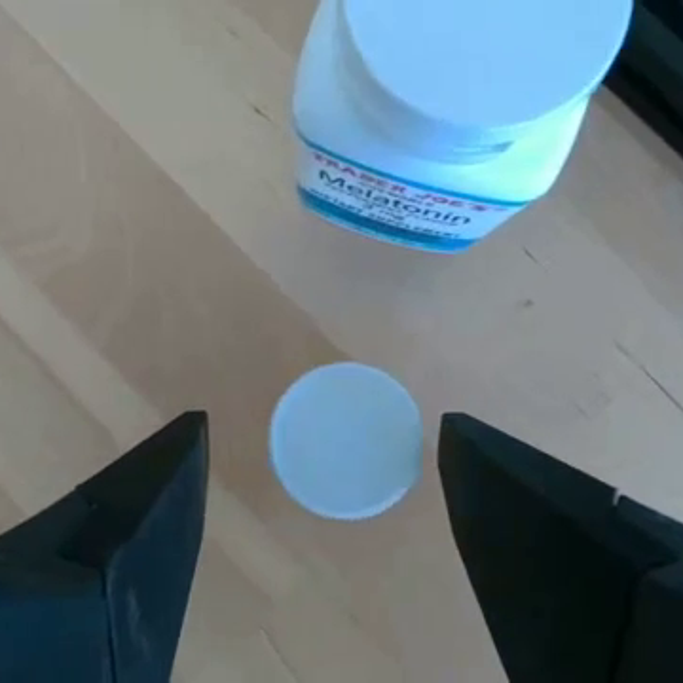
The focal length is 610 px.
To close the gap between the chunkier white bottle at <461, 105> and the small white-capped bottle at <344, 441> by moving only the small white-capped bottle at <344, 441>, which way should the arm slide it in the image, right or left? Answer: Right.
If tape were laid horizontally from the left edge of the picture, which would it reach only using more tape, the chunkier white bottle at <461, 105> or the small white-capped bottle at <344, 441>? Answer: The chunkier white bottle.
